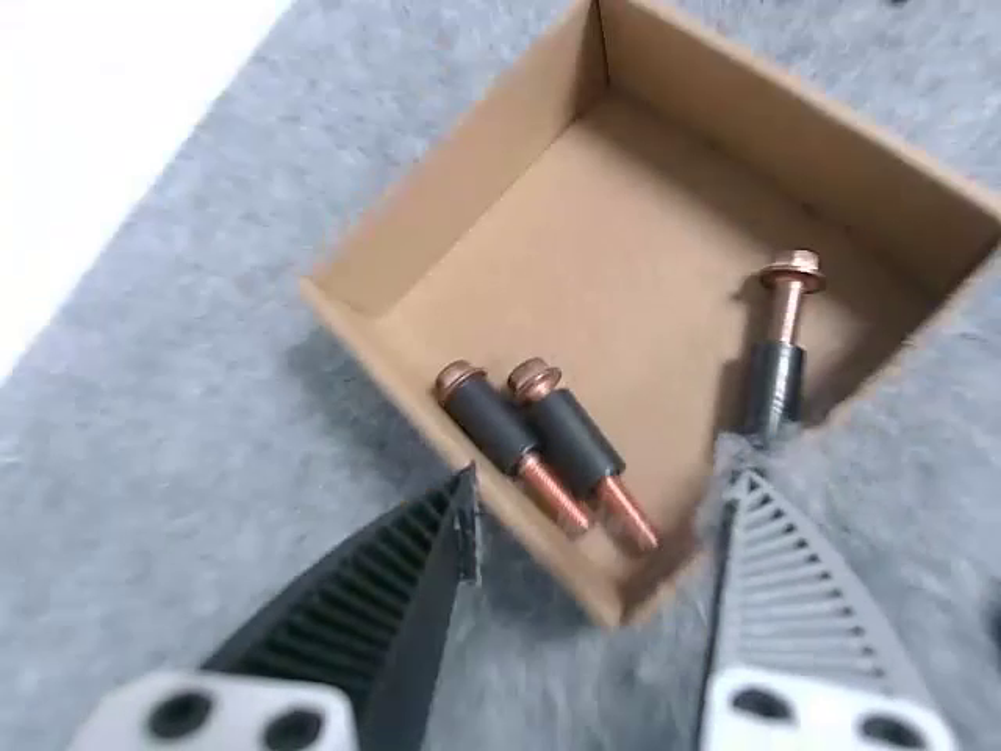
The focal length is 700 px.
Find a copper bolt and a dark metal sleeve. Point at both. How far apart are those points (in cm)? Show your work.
Copper bolt: at (793, 277), depth ≈ 22.5 cm
Dark metal sleeve: at (579, 449), depth ≈ 22.8 cm
Offset in the image plane ≈ 8.8 cm
Depth offset = 22.8 − 22.5 = 0.3 cm
Straight-line distance = √(offset in the image plane² + depth offset²) = √(8.8² + 0.3²) = 8.8 cm
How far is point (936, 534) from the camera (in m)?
0.208
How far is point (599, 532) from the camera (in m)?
0.233
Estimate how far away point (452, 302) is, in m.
0.275
